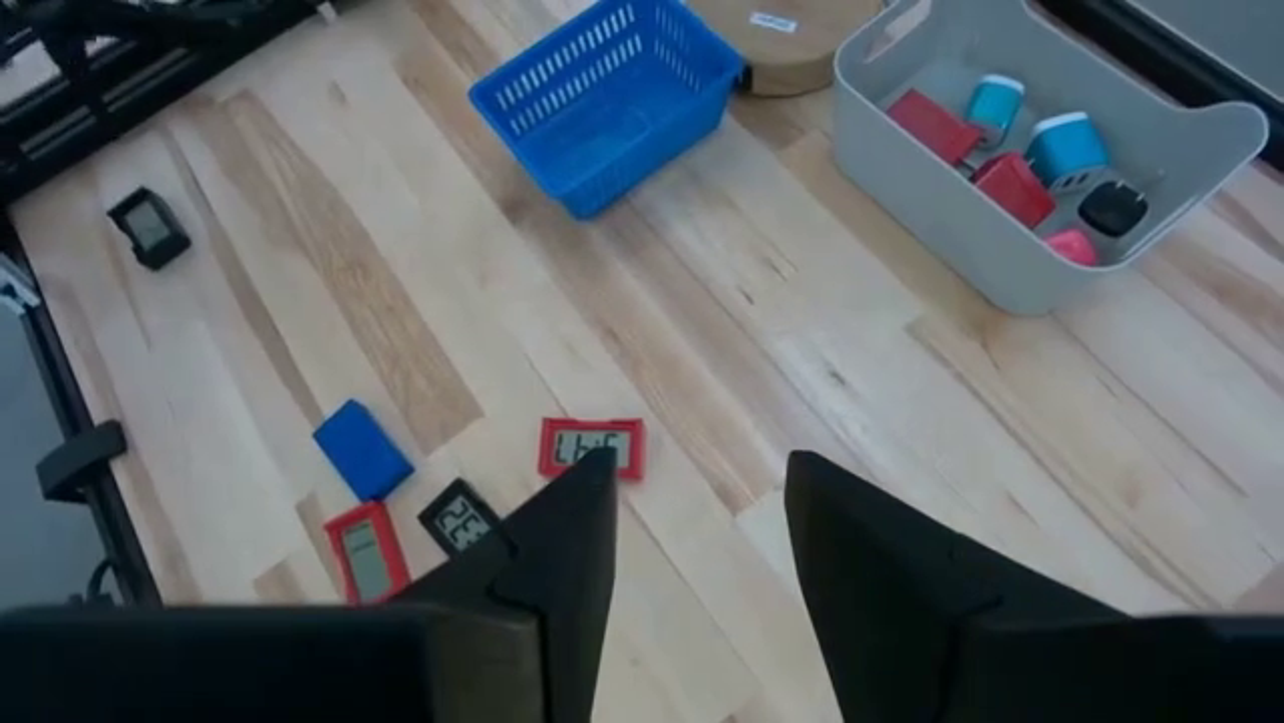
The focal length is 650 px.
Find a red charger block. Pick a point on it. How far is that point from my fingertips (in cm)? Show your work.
Where the fingertips would meet: pixel (707, 475), depth ≈ 10.9 cm
Red charger block: pixel (943, 131), depth ≈ 40.8 cm
Ahead = object depth - fingertip depth = 40.8 - 10.9 = 29.9 cm
Right of the fingertips ≈ 17.9 cm
Down from the fingertips ≈ -16.5 cm
Distance = sqrt(ahead^2 + right^2 + down^2) = sqrt(29.9^2 + 17.9^2 + (-16.5)^2) = 38.6 cm
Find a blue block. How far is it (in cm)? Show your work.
Location: (372, 464)
Edges: (338, 470), (384, 434)
Size in the image = sqrt((384 - 338)^2 + (470 - 434)^2) = 58 px
Physical size ≈ 3.5 cm
Depth = focal length * physical size / size in the image = 650 * 3.5 / 58 = 39.2 cm
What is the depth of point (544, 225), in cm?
46.1
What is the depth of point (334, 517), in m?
0.410
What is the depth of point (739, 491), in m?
0.382
